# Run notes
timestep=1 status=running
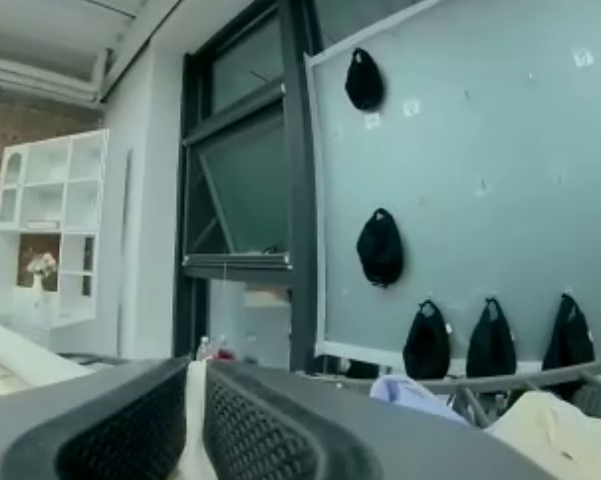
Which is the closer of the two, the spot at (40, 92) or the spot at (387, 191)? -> The spot at (387, 191)
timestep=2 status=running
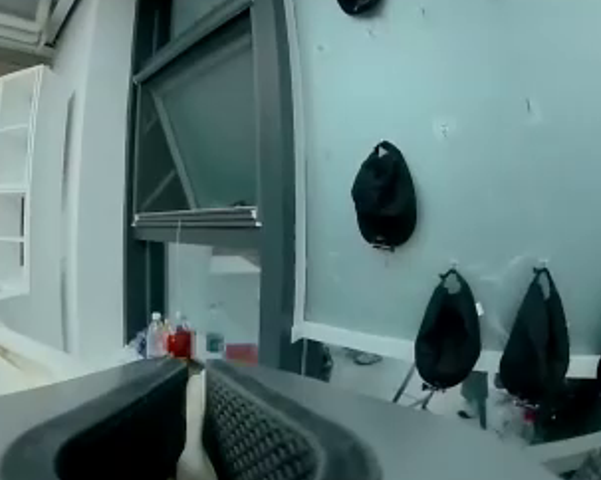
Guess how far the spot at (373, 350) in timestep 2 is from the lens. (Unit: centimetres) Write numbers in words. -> Seventy-nine centimetres
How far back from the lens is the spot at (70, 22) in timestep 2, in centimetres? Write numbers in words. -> One hundred thirty-five centimetres
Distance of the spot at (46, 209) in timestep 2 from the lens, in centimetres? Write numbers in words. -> One hundred nine centimetres
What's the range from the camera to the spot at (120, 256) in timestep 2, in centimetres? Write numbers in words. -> One hundred thirty centimetres
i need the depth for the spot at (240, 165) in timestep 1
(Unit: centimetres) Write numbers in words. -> One hundred sixty-seven centimetres
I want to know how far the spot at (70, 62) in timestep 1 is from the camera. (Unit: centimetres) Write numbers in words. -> One hundred eighty-four centimetres
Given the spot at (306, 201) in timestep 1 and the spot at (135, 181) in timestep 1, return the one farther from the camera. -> The spot at (135, 181) in timestep 1
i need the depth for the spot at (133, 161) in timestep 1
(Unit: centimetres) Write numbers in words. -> One hundred sixty-five centimetres
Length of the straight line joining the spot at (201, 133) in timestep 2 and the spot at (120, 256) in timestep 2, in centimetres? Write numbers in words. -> Seventy-four centimetres
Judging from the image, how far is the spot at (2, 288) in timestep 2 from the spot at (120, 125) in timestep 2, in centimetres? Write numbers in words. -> One hundred one centimetres
